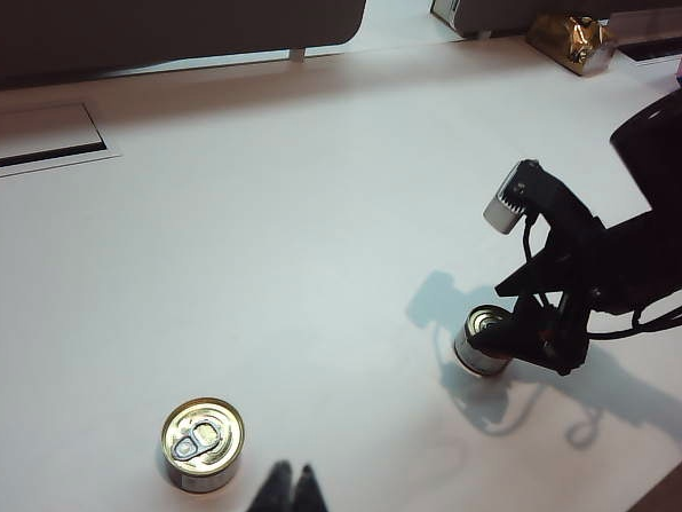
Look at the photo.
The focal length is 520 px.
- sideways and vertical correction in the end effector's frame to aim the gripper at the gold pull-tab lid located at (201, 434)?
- left 8.1 centimeters and down 16.3 centimeters
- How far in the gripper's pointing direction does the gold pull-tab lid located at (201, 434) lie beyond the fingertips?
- approximately 17.0 centimeters
